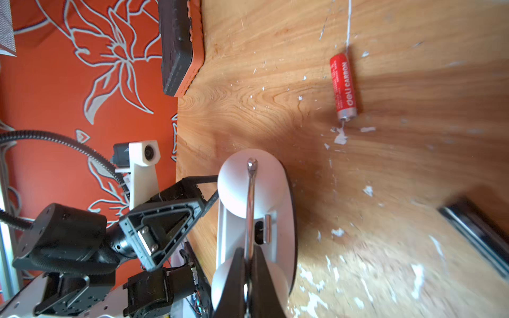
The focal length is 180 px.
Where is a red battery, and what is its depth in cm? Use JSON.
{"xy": [340, 66], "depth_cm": 13.7}
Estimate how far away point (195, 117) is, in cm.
45.3
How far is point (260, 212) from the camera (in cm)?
12.0
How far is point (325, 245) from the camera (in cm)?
16.4
